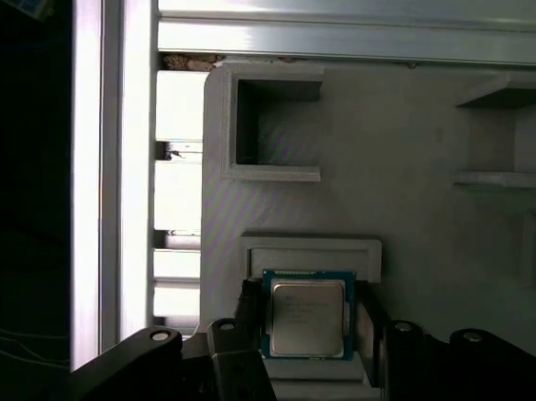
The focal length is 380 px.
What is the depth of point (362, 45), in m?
0.168
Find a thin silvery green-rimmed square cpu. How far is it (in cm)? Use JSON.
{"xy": [308, 313], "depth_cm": 15.2}
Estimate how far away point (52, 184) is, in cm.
98.7
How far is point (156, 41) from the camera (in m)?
0.168
